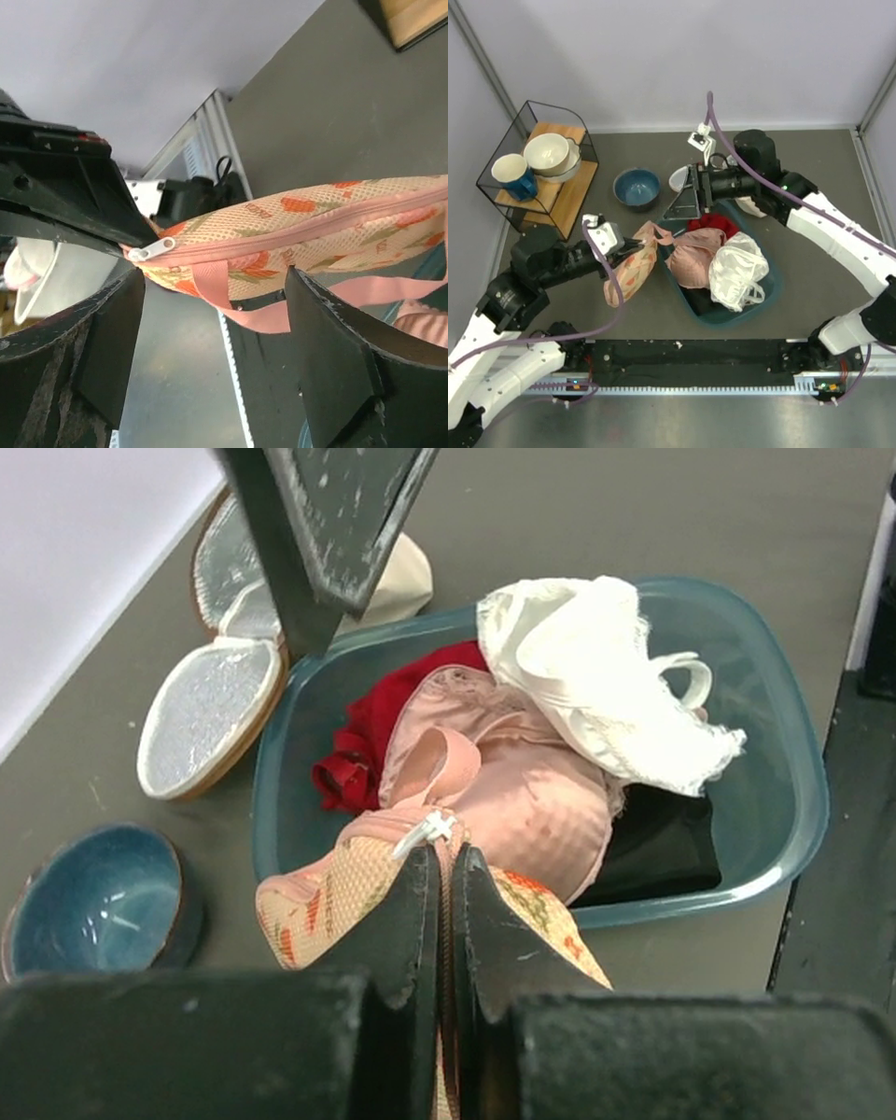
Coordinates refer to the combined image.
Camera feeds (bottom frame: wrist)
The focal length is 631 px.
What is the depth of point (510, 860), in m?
0.35
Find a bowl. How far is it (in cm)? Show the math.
Pixel: (99, 903)
Edges: (15, 907), (199, 892)
Size in the image = √((199 - 15)² + (907 - 892)²) = 185 px
True size ≈ 14.0 cm
Depth = focal length · true size / size in the image = 631 · 14.0 / 185 = 47.8 cm
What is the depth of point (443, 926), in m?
0.10
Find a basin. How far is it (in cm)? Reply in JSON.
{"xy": [775, 797], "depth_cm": 37.4}
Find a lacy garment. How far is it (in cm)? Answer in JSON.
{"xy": [517, 791], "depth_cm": 35.5}
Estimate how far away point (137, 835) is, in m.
0.47
